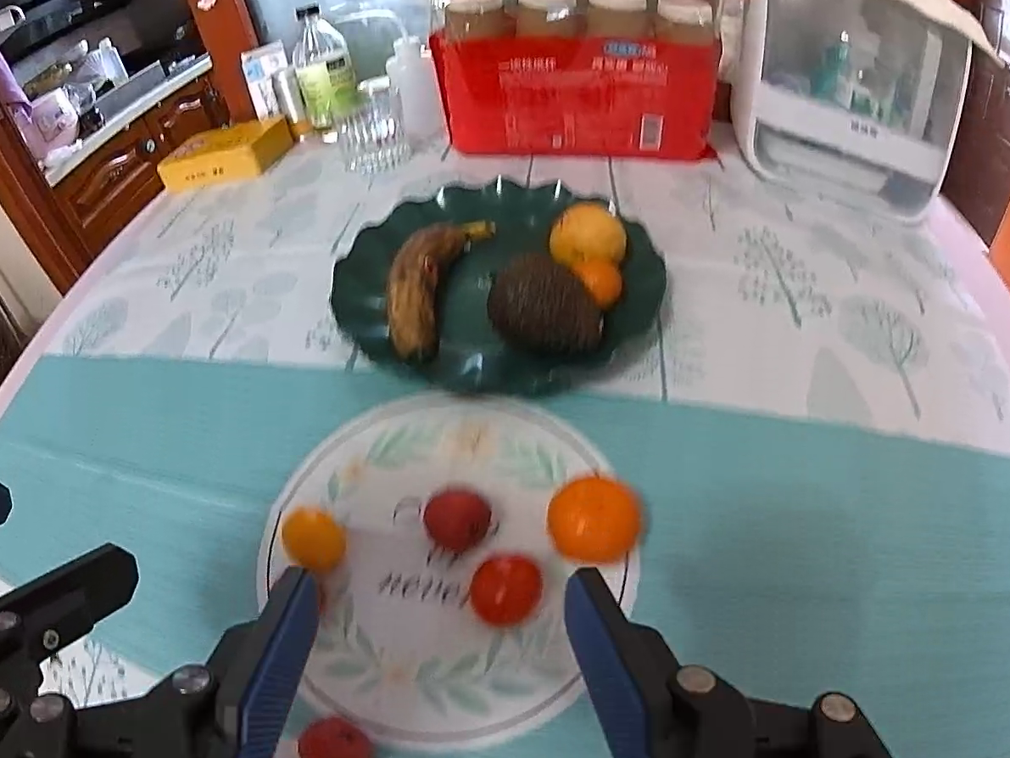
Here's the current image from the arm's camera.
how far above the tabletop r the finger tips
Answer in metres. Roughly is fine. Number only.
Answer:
0.12
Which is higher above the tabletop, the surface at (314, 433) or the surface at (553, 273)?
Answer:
surface at (553, 273)
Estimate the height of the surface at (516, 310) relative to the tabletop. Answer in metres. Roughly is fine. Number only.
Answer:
0.05
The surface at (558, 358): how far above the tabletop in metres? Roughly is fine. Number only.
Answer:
0.02
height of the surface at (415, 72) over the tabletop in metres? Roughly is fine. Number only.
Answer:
0.09
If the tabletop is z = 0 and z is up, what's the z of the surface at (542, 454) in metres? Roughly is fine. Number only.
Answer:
0.00
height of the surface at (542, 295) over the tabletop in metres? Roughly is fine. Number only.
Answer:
0.06
